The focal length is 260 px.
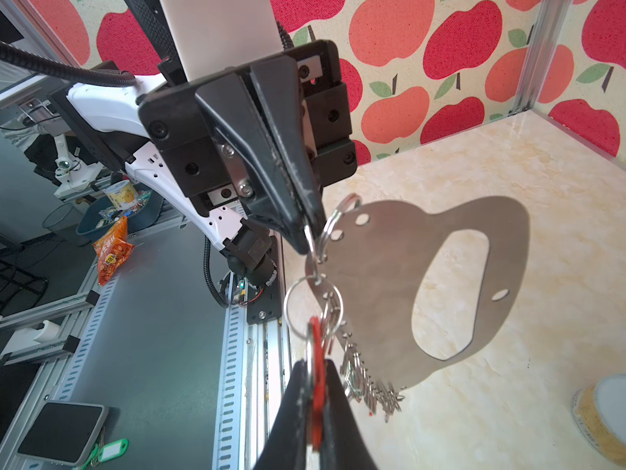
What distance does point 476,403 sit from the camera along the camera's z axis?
0.367m

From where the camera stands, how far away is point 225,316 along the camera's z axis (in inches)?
21.88

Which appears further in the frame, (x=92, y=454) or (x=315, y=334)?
(x=92, y=454)

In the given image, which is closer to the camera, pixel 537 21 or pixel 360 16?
pixel 360 16

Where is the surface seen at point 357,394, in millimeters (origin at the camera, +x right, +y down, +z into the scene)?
(64, 214, 388)

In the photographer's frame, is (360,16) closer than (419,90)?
Yes

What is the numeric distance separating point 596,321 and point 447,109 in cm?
55.5

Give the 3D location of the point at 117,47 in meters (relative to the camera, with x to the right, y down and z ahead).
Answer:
(-0.403, -0.360, 0.525)

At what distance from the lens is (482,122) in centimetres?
76.5

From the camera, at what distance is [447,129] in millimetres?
760

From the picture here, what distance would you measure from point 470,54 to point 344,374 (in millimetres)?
729

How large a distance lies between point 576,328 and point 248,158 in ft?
1.706

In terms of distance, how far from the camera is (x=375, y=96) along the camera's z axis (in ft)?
2.173

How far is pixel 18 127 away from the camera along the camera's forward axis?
66.4cm

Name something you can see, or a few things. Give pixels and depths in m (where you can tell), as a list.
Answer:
- keyring (380, 265)
- key (315, 353): 0.090 m
- pull-tab tin (624, 410): 0.284 m

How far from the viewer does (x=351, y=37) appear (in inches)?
22.23

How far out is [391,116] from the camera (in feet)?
2.319

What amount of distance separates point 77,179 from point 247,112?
1.349 metres
